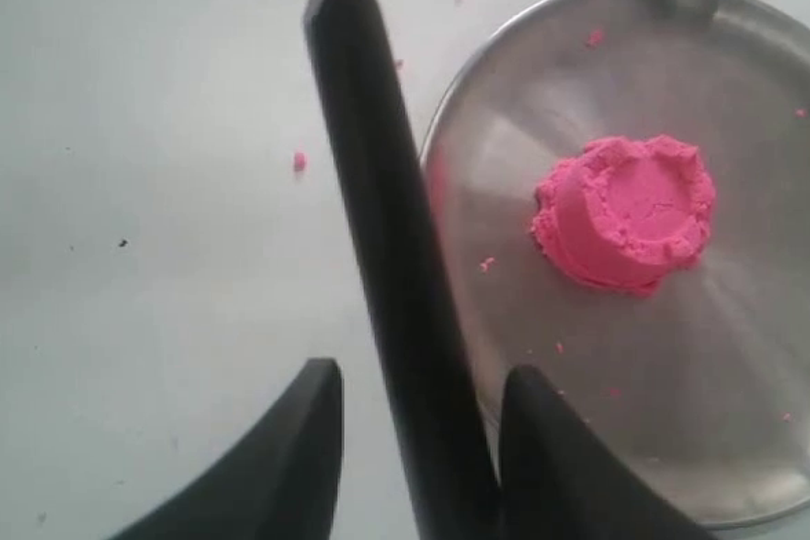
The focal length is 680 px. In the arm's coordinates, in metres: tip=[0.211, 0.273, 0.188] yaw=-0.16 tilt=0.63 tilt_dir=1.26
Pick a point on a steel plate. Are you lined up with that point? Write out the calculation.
Steel plate: at (726, 383)
Going straight down, the gripper lands at: (374, 448)
Error right in the image ~ 0.166 m
Error up in the image ~ 0.033 m
Image right, in the arm's axes = (cos(yaw), sin(yaw)) = (cos(-0.16), sin(-0.16)) = (0.987, -0.159)
Image up, in the arm's axes = (-sin(yaw), cos(yaw)) = (0.159, 0.987)
Move = error right * image right + error up * image up = 0.166 * (0.987, -0.159) + 0.033 * (0.159, 0.987) = (0.169, 0.006) m
Target = tip + move = (0.211, 0.273) + (0.169, 0.006) = (0.380, 0.279) m
Distance to move = sqrt(0.169**2 + 0.006**2) = 0.169 m
Lined up (within 0.02 m)? 0.169 >= 0.02, so no
